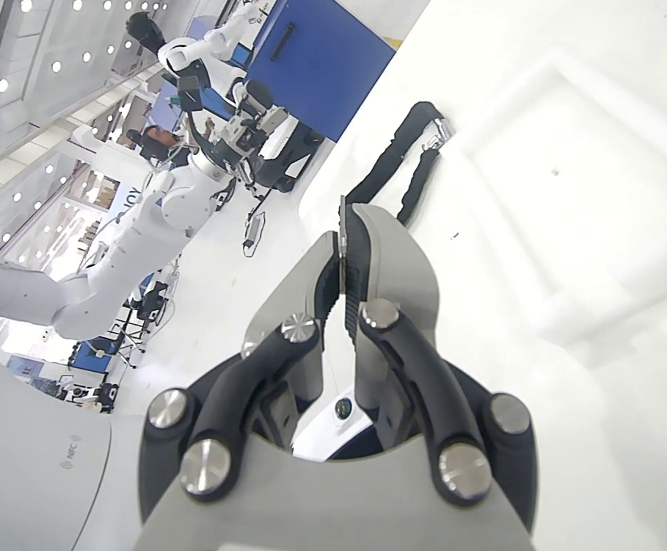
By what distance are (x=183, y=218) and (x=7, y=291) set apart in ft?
0.934

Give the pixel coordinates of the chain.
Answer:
[384,166]

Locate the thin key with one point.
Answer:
(343, 236)

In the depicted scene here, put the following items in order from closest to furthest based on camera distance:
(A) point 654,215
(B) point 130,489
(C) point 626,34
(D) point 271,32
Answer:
(A) point 654,215 < (C) point 626,34 < (B) point 130,489 < (D) point 271,32

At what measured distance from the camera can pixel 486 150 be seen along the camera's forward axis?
398mm

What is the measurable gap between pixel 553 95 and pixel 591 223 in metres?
0.156

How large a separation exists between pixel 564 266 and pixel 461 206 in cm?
15.0

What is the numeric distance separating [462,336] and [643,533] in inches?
6.99

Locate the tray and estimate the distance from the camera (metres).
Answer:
[619,189], 0.273 metres

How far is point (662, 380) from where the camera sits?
23.0cm

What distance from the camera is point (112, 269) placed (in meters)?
0.585

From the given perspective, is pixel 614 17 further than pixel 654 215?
Yes

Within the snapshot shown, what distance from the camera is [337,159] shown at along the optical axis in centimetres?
73.6

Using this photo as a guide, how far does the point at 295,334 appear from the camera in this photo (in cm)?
8.6

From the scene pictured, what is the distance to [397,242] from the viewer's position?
107 millimetres

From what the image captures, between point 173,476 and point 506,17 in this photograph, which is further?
point 506,17

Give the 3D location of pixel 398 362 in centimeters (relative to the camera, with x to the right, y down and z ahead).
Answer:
(1.4, 1.9, 8.0)

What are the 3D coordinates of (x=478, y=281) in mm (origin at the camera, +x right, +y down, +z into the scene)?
(147, 5, 363)

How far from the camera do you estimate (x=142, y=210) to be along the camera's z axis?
552mm

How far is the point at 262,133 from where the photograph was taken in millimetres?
537
